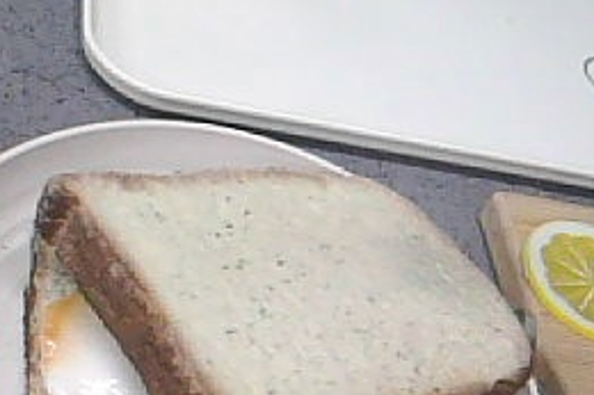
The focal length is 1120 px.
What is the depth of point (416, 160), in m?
0.462
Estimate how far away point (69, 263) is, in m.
0.307
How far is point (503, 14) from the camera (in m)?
0.563
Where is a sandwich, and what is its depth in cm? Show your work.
Position in the image: (273, 316)
Edge pixels: (26, 359), (531, 359)
Size in pixels = 531 - 26 = 505 px
Actual size ≈ 14.8 cm
Distance from the camera = focal length * actual size / size in pixels = 1120 * 14.8 / 505 = 32.8 cm
